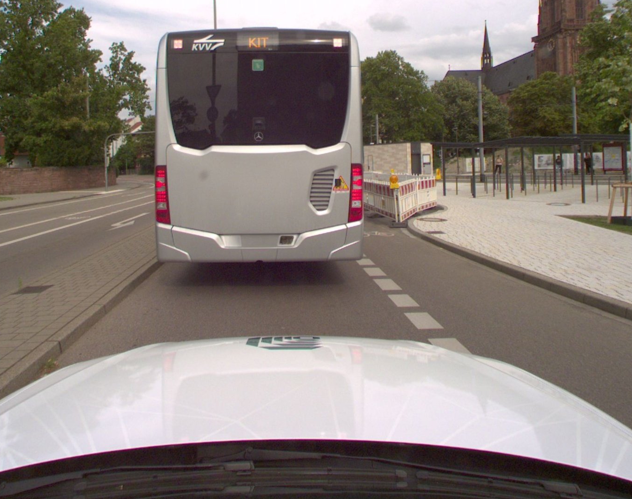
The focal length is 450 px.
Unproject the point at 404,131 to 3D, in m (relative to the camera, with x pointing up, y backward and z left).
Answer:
(19.25, -73.87, -14.41)

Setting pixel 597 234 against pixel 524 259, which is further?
pixel 597 234

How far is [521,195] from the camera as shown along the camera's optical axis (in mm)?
20580

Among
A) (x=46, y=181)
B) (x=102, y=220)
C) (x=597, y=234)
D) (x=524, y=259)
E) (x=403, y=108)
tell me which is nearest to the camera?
(x=524, y=259)

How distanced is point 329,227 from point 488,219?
8.27m

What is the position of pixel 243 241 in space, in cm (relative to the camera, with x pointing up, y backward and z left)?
(11, -534, 87)

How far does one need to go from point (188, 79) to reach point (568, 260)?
5.92 metres

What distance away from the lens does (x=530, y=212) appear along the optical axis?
1453cm

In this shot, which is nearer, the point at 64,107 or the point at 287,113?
the point at 287,113

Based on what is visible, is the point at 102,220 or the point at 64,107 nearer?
the point at 102,220

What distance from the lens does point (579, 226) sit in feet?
36.6

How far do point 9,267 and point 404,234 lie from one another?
25.4ft

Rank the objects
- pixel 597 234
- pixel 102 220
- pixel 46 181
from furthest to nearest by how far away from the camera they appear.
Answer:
1. pixel 46 181
2. pixel 102 220
3. pixel 597 234

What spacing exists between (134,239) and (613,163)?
37330 millimetres

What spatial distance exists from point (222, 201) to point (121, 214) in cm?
1323

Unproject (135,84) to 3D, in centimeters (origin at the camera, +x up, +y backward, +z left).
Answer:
(1732, -4475, 1951)

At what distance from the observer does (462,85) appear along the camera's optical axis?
76.3m

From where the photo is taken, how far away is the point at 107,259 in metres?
6.98

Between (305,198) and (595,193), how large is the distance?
774 inches

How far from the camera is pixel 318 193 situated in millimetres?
5328

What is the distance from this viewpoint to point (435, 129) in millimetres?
75782

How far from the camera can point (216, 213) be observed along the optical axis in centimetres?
527

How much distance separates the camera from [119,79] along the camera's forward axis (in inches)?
1766
